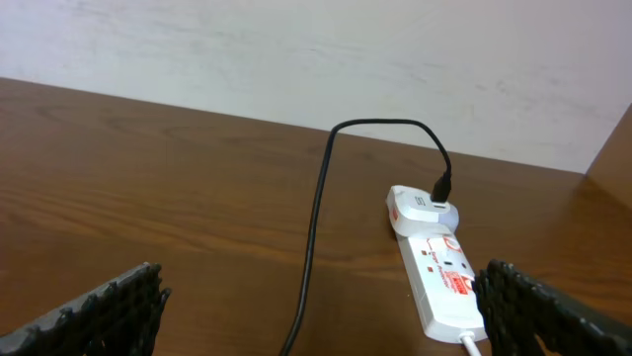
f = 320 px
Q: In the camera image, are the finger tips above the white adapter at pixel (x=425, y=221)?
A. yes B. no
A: B
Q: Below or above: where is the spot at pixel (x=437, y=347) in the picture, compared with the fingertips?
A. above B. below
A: B
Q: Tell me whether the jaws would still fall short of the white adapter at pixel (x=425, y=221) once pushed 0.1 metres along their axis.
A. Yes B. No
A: A
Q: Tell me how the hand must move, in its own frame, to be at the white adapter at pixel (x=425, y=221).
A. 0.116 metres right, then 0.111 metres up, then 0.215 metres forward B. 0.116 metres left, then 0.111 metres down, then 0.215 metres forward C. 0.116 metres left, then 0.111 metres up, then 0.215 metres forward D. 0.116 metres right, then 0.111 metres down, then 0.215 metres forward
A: D
